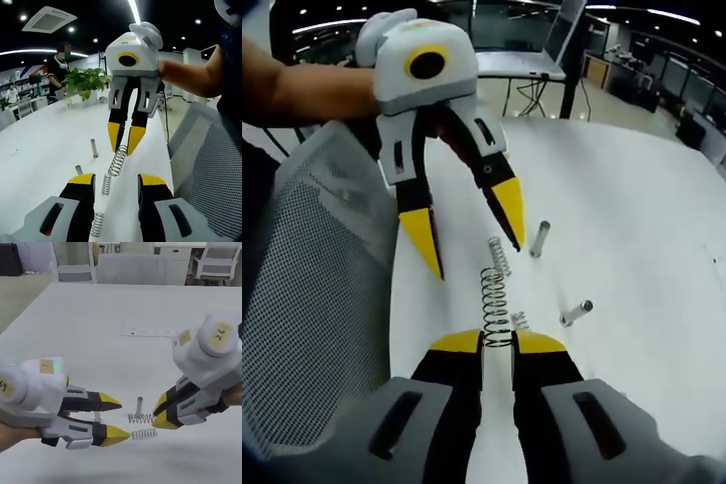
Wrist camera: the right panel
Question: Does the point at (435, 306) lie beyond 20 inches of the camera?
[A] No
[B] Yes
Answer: [A]

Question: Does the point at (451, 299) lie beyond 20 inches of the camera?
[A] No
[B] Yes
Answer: [A]

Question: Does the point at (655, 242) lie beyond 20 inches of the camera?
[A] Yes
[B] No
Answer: [B]

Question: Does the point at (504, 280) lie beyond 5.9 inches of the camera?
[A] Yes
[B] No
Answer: [A]

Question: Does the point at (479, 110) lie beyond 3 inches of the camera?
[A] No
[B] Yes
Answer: [B]

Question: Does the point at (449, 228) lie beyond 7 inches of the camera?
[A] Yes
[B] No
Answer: [A]

